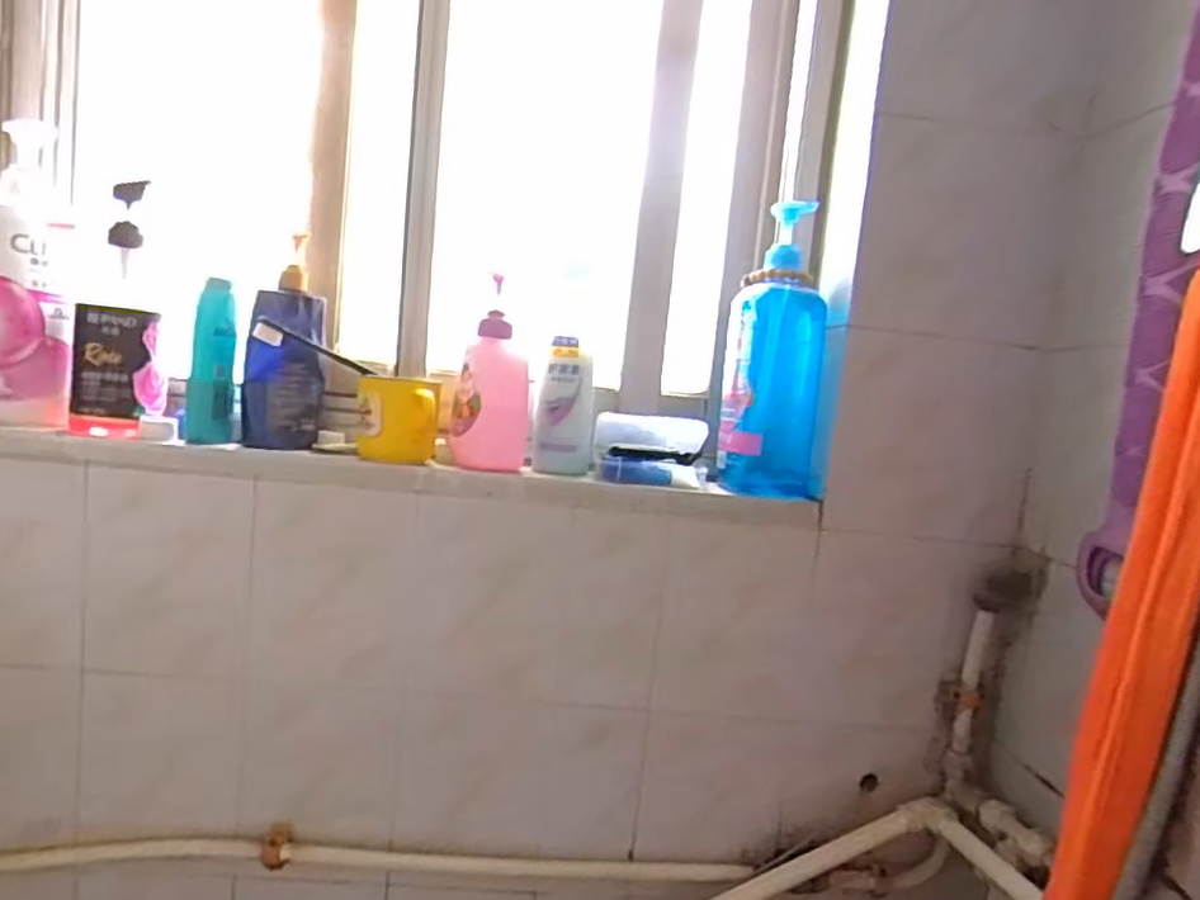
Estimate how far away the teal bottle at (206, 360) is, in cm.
73.4
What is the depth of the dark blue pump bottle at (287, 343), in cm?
76.9
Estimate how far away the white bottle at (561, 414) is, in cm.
77.5
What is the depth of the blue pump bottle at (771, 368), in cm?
76.0
